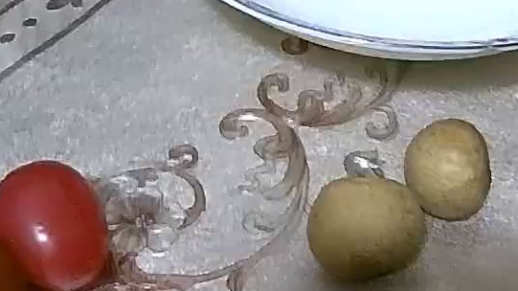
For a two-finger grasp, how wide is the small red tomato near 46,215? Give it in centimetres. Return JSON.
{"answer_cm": 3}
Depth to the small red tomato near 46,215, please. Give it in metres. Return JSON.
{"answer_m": 0.16}
